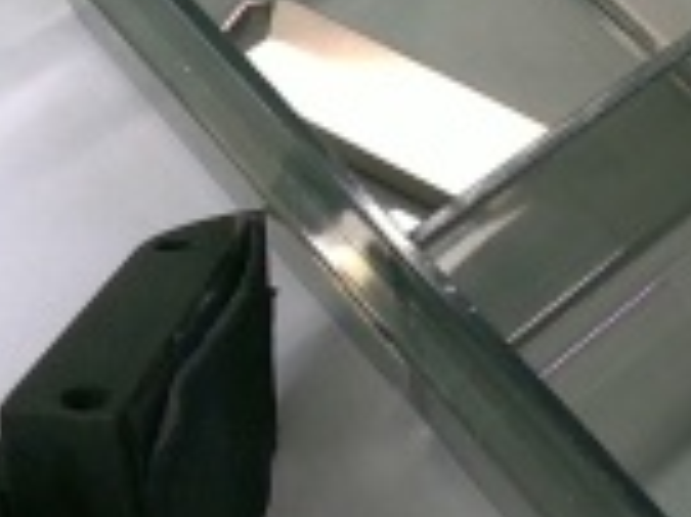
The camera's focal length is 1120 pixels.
- Which sits in front relative to the camera, pixel (x=340, y=381) or pixel (x=401, y=273)?
- Pixel (x=401, y=273).
- which one closer to camera, pixel (x=94, y=135) or pixel (x=263, y=151)?
- Pixel (x=263, y=151).
- How far into the scene is pixel (x=140, y=12), counting from the camera? Round it.
- 9cm.
- Does pixel (x=591, y=499) lie farther from the camera than pixel (x=79, y=166)? (yes/no)
- No.
- Next, the distance between pixel (x=263, y=151) and pixel (x=94, y=135). Round it.
- 5cm.
- Distance from pixel (x=401, y=273) to pixel (x=340, y=381)? Round it.
- 4cm.
